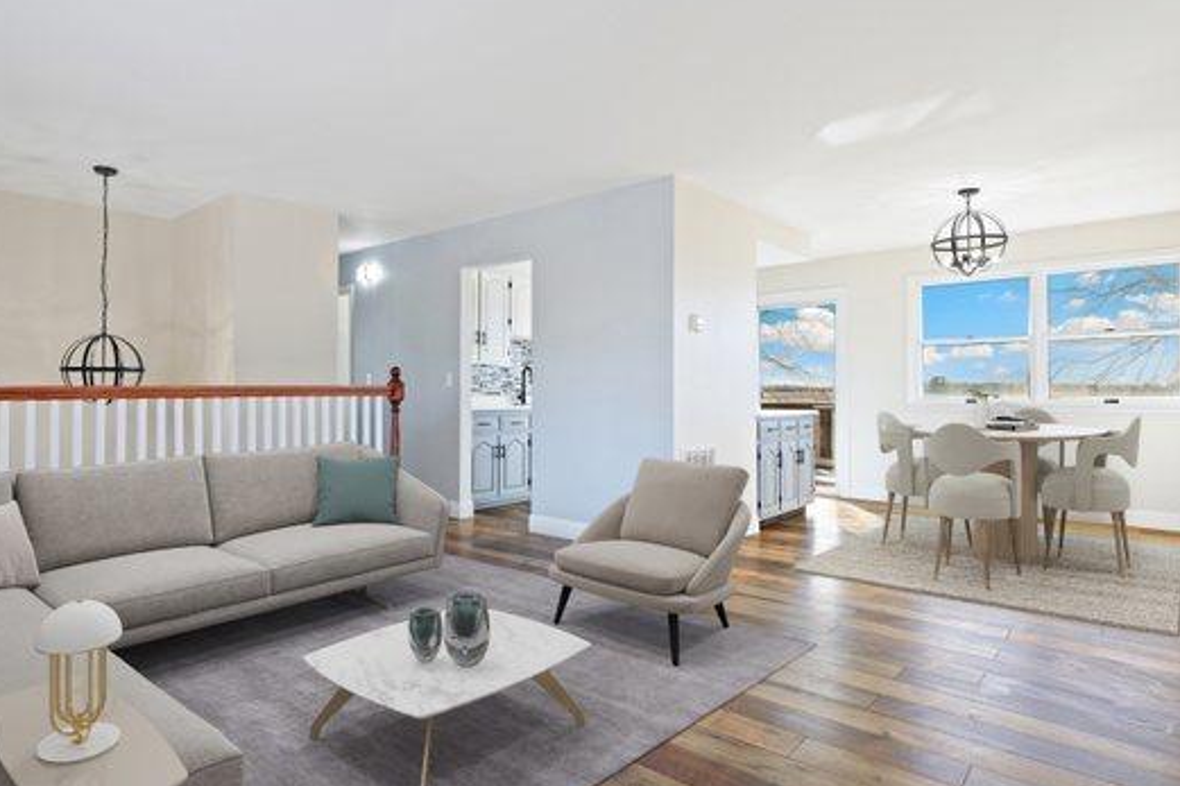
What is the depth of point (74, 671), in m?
1.400
